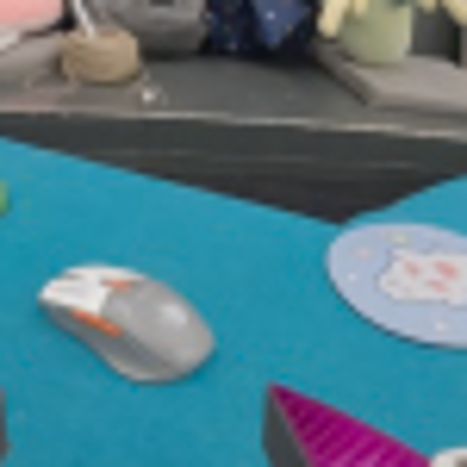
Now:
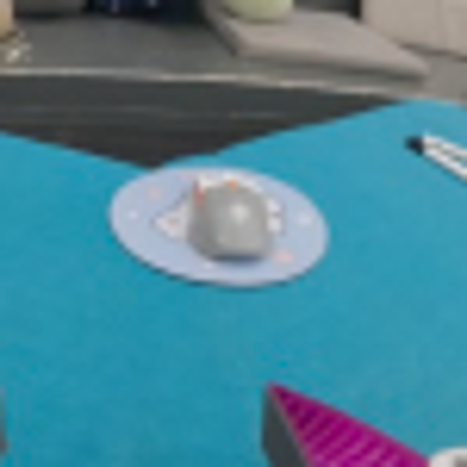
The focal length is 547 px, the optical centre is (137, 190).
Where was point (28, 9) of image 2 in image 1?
[149, 47]
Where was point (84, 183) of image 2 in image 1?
[285, 241]
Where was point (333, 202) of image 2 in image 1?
out of view
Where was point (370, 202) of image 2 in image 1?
out of view
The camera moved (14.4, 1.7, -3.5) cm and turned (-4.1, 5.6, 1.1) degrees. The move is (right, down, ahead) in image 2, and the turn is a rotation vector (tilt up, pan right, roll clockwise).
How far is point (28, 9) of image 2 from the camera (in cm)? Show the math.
Same point in image 1: (149, 47)
Lens distortion: too large to triangulate
Depth by eye ≈ 115.5 cm
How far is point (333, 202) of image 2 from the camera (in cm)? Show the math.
Same point in image 1: out of view, so can't triangulate
Depth by eye ≈ 55.0 cm
